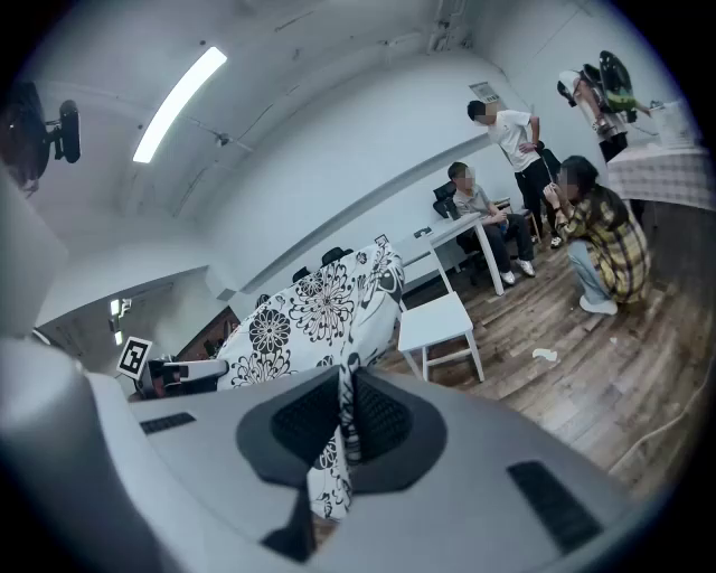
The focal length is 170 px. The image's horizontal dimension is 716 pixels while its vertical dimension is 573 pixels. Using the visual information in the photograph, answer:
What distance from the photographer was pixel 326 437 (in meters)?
0.084

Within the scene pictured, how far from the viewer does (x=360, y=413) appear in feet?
0.292

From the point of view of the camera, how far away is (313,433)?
0.245 feet

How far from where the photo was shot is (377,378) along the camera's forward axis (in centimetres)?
8.8

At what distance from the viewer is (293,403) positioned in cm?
6.4

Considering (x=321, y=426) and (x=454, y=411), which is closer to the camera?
(x=454, y=411)

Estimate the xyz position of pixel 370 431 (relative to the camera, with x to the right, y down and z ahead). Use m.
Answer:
(0.008, 0.086, 0.080)

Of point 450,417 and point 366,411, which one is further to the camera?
point 366,411

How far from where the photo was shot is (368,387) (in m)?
0.084

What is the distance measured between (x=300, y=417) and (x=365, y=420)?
0.040 meters

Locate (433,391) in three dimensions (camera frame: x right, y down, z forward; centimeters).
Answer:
(3.5, 5.0, 6.8)

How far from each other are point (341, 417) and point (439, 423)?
0.233ft

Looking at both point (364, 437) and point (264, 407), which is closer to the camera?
point (264, 407)

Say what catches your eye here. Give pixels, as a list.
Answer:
- white chair [441,319]

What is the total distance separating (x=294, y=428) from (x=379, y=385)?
1.86 inches

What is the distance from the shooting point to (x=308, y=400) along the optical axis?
73mm

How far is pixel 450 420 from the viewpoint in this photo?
4.8 centimetres
